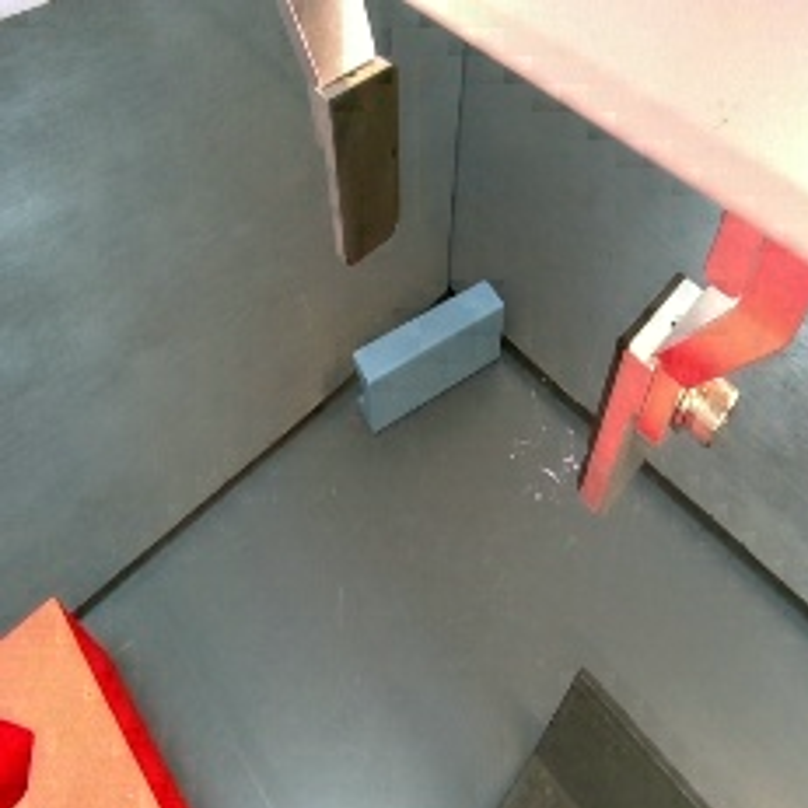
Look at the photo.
- I need the length of the light blue block. Measure in meters. Digits only.
= 0.101
